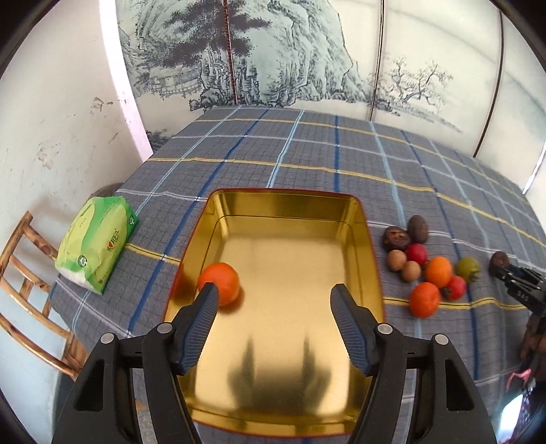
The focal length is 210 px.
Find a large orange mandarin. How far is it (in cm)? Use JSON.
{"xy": [218, 273], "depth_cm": 18.6}
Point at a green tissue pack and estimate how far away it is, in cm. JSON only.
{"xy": [116, 218], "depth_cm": 22.6}
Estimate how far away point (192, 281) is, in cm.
19.9
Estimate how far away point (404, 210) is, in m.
0.280
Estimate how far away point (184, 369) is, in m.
0.059
